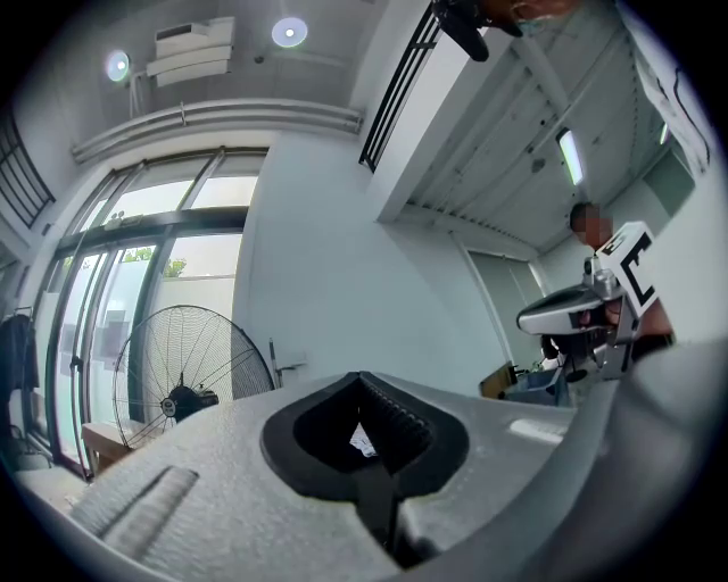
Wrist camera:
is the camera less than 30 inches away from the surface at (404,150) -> No
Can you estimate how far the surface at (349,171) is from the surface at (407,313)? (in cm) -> 193.3 centimetres
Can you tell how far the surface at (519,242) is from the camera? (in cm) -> 304.5 centimetres
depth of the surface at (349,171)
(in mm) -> 1991 millimetres
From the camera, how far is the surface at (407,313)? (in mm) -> 1262 millimetres
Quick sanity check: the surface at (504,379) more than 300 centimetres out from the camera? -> No
